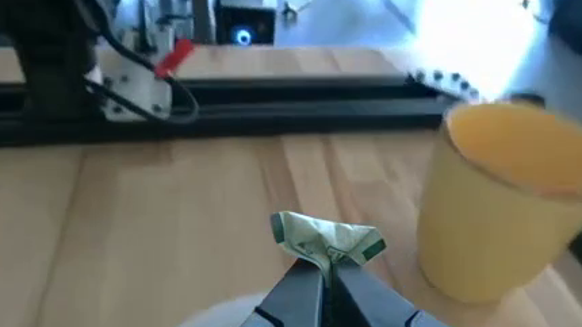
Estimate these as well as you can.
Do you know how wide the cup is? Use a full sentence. The cup has a width of 78 millimeters.
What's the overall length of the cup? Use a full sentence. Judging from the image, the cup is about 119 millimeters long.
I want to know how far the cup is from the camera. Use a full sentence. From where the picture was taken, the cup is about 205 millimeters away.
